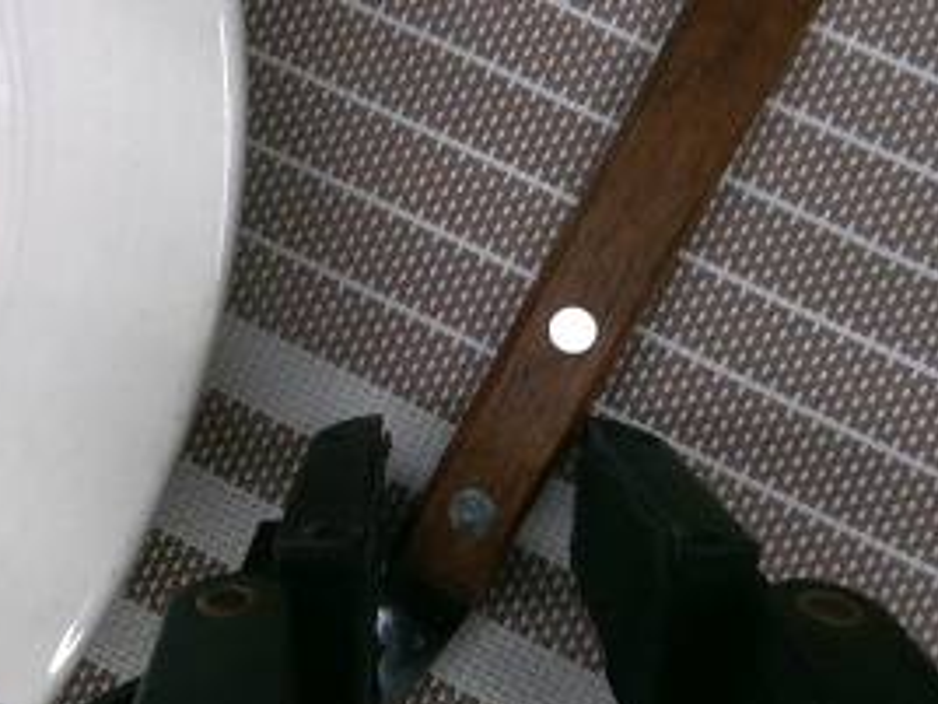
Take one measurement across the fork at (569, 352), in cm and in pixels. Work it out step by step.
Real span ≈ 1.3 cm
Endpoints: (514, 321), (606, 373)
Span in the image = √((606 − 514)² + (373 − 321)²) = 106 px
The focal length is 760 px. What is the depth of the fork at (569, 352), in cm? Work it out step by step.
Depth = focal length × real span ÷ span in the image = 760 × 1.3 ÷ 106 = 9.3 cm
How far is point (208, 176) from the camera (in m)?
0.084
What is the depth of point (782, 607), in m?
0.063
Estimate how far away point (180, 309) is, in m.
0.085
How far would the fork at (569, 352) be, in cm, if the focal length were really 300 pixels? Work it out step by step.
Depth = focal length × real span ÷ span in the image = 300 × 1.3 ÷ 106 = 3.7 cm
